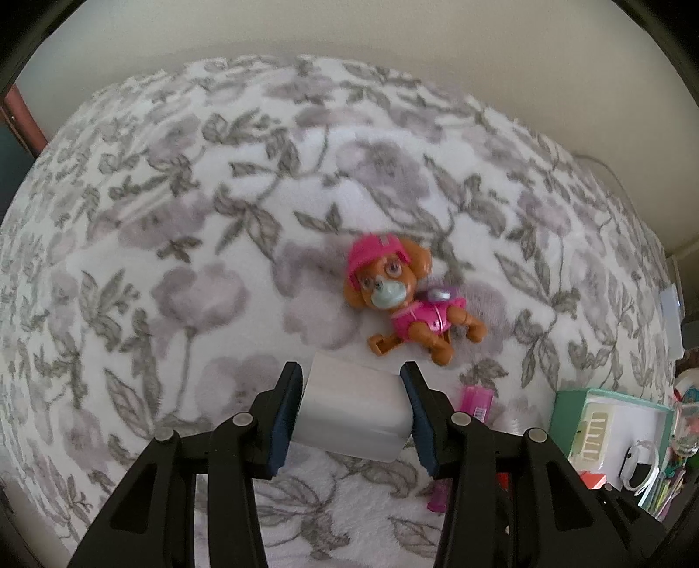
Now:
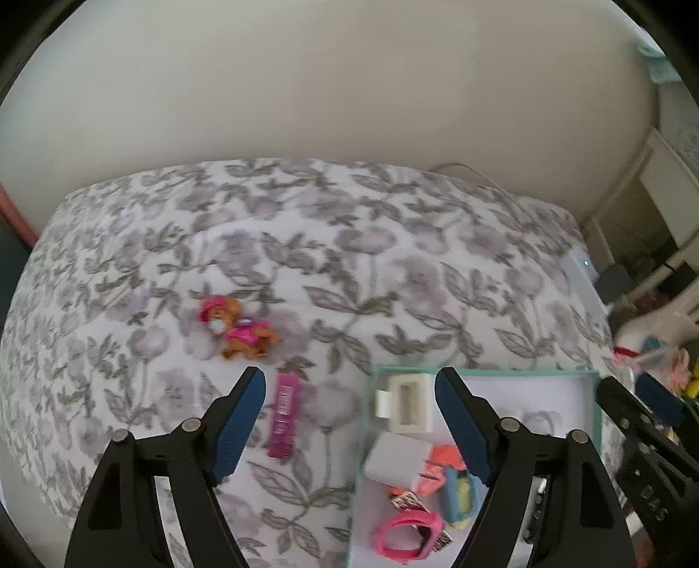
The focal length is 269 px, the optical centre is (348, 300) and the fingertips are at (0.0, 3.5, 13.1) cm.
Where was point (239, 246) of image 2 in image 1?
[391, 164]
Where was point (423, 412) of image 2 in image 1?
[603, 447]
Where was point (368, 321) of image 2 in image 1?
[563, 322]
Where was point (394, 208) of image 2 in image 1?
[561, 185]
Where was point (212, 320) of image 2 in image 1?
[381, 279]
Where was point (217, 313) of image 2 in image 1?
[390, 267]
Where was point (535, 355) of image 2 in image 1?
[644, 384]
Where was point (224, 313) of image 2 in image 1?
[405, 270]
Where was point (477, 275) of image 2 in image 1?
[624, 290]
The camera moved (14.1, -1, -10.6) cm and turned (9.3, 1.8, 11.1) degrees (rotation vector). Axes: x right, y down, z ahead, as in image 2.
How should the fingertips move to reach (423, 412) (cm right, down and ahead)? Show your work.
Match in image 1: (603, 447)
Lens distortion: too large to triangulate
Depth ≈ 20.2 cm
Right of the camera ≈ 6.2 cm
Down from the camera ≈ 9.2 cm
From the fingertips = (right, down, depth) - fingertips = (6.2, 9.2, 20.2) - (0.0, 3.5, 13.1) = (6.2, 5.7, 7.1) cm
Is that point where the fingertips would close? no
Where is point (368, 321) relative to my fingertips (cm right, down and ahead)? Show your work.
Match in image 1: (563, 322)
Lens distortion: too large to triangulate
Depth ≈ 26.3 cm
Right of the camera = (x - centre x) × depth / focal length = (368 - 348) × 26.3 / 269 = 2.0 cm
Down from the camera = (y - centre y) × depth / focal length = (321 - 300) × 26.3 / 269 = 2.1 cm
From the fingertips = (right, down, depth) - fingertips = (2.0, 2.1, 26.3) - (0.0, 3.5, 13.1) = (2.0, -1.4, 13.2) cm
Is that point where the fingertips would close? no
